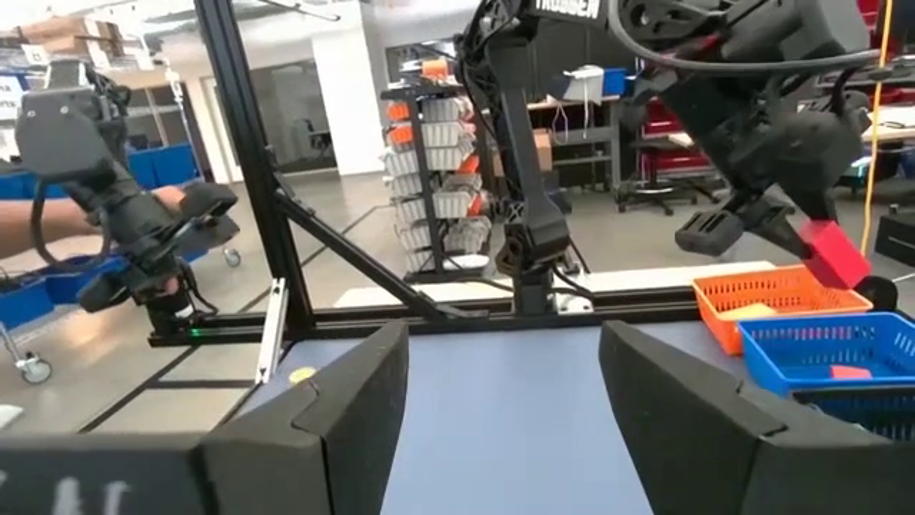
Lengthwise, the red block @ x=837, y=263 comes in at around 7.0 cm.
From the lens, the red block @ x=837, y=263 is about 41.1 cm away.
